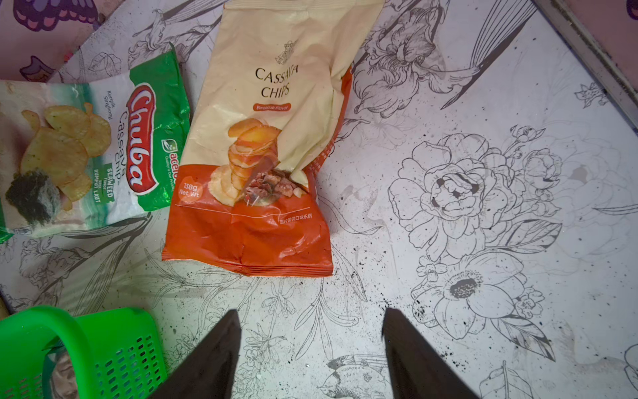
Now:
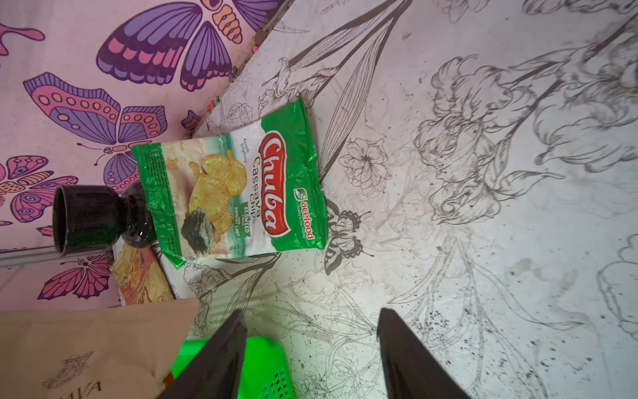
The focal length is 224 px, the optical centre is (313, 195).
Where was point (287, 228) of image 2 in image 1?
[155, 183]
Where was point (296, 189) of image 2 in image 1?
[165, 139]
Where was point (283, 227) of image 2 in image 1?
[150, 182]
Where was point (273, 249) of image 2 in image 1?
[141, 210]
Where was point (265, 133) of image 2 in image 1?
[135, 85]
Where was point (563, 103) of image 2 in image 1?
[368, 69]
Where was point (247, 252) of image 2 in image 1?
[110, 220]
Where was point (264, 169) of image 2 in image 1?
[131, 122]
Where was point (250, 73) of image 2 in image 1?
[119, 22]
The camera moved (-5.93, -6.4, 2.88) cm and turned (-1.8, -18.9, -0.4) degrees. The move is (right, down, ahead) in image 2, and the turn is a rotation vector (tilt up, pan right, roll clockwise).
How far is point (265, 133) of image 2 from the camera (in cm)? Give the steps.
Same point in image 1: (135, 85)
Lens distortion: small, but non-square pixels can throw off triangulation
Estimated depth ≈ 33.4 cm
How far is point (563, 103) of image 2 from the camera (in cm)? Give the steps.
Same point in image 1: (368, 69)
Lens distortion: small, but non-square pixels can throw off triangulation
Estimated depth ≈ 17.0 cm
